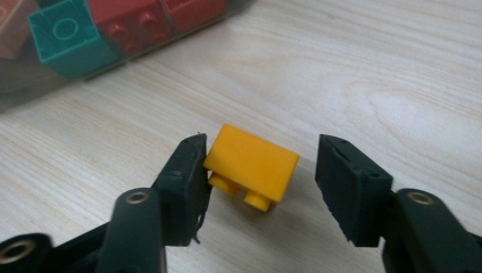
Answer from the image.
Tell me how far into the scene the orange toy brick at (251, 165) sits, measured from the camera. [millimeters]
About 83 mm.
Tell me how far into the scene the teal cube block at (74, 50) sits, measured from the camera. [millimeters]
About 125 mm.
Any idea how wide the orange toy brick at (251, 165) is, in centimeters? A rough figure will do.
About 2 cm.
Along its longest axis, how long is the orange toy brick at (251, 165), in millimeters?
About 29 mm.
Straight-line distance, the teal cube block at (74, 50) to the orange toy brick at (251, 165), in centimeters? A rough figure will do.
About 11 cm.
